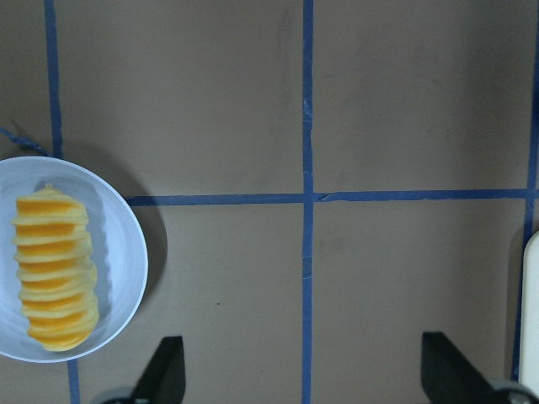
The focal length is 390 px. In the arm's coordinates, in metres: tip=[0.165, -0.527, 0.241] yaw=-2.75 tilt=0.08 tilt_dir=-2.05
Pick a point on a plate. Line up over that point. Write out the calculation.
Plate: at (120, 252)
Spot straight below the gripper: (269, 243)
Error right in the image ~ -0.150 m
Error up in the image ~ -0.004 m
Image right, in the arm's axes = (cos(yaw), sin(yaw)) = (cos(-2.75), sin(-2.75)) = (-0.924, -0.382)
Image up, in the arm's axes = (-sin(yaw), cos(yaw)) = (0.382, -0.924)
Move = error right * image right + error up * image up = -0.150 * (-0.924, -0.382) + (-0.004) * (0.382, -0.924) = (0.137, 0.061) m
New position = tip + move = (0.165, -0.527) + (0.137, 0.061) = (0.302, -0.466) m
Distance to move = sqrt(0.137**2 + 0.061**2) = 0.150 m
Lined up to begin with (within 0.02 m)? 0.150 >= 0.02, so no
